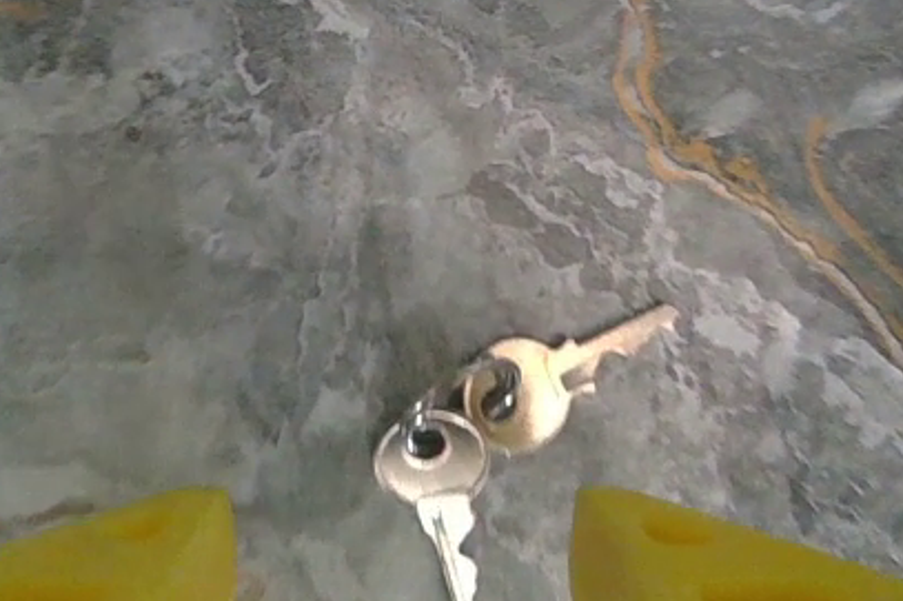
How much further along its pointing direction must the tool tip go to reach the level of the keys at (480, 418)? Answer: around 0.018 m
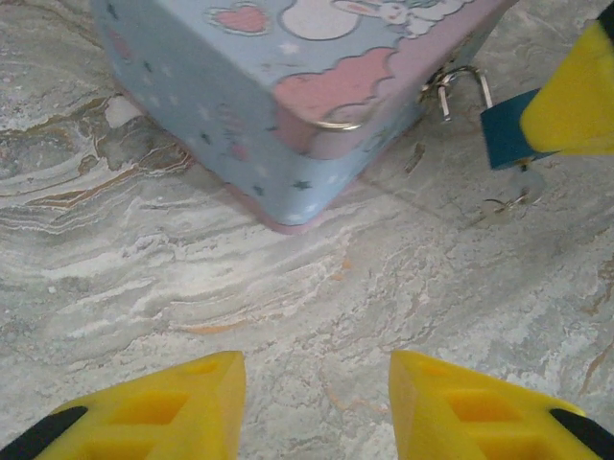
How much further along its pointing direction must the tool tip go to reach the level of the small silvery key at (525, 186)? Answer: around 0.135 m
